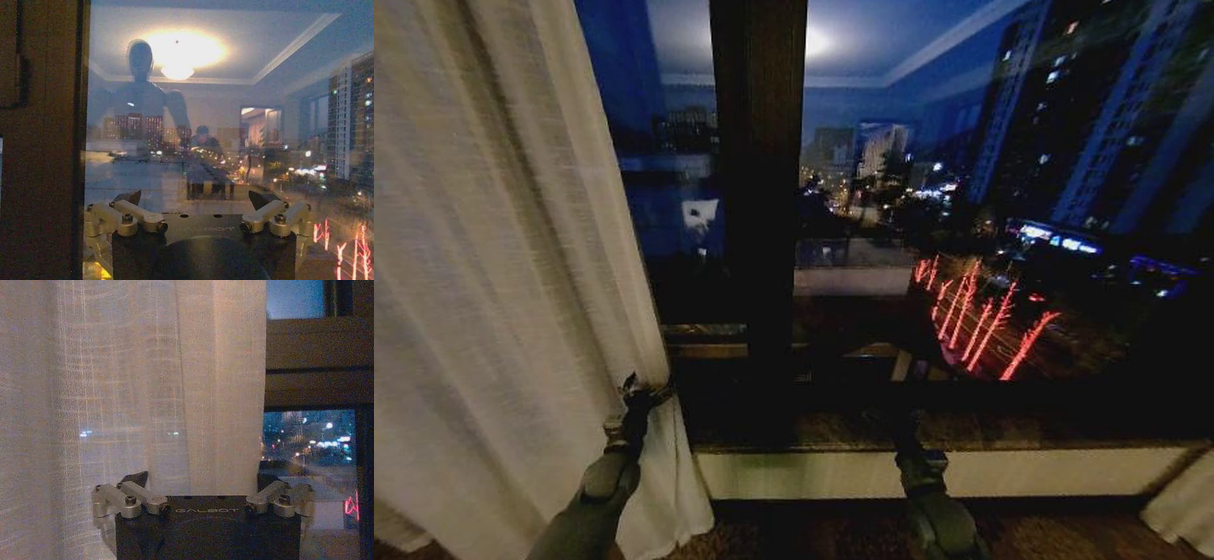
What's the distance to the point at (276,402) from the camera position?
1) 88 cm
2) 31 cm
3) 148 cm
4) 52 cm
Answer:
2) 31 cm
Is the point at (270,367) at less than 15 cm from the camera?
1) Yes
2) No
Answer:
2) No
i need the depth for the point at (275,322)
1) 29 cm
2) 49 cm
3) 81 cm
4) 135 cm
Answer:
1) 29 cm
